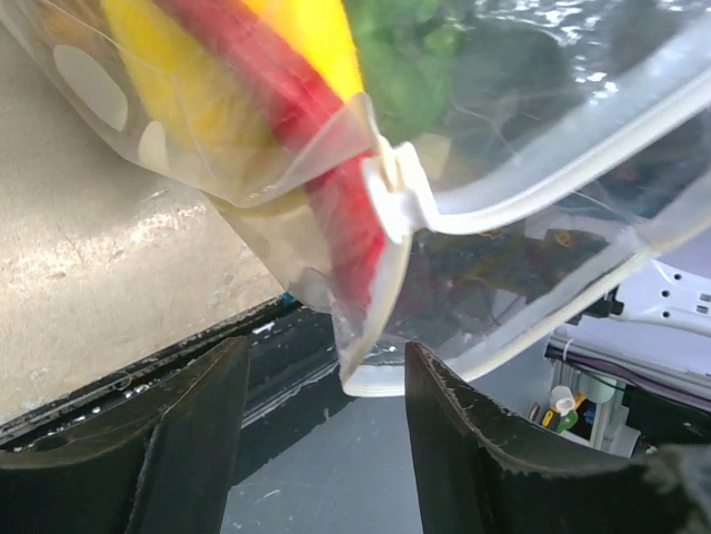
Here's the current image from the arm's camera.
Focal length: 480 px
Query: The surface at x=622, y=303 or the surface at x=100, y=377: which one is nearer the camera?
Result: That would be the surface at x=100, y=377.
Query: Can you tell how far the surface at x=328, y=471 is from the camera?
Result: Its depth is about 42.8 centimetres.
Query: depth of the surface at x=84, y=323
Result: 24.8 centimetres or so.
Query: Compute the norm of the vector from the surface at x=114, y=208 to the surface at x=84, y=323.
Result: Just about 6.2 centimetres.
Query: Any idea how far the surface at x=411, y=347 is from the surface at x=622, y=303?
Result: Around 36.3 centimetres, point to point.
